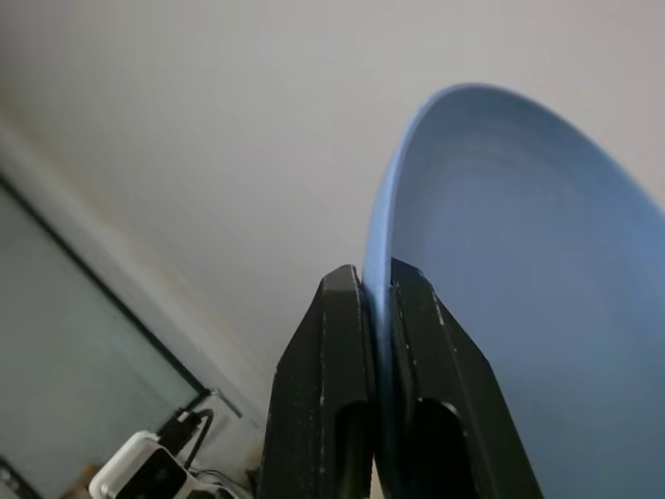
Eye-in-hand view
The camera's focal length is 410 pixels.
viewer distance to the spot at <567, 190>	18cm.
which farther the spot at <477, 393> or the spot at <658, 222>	The spot at <658, 222>.
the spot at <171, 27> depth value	82cm.
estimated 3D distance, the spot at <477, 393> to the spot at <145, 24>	101cm.
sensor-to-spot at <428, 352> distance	7cm.
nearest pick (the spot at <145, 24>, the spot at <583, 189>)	The spot at <583, 189>.
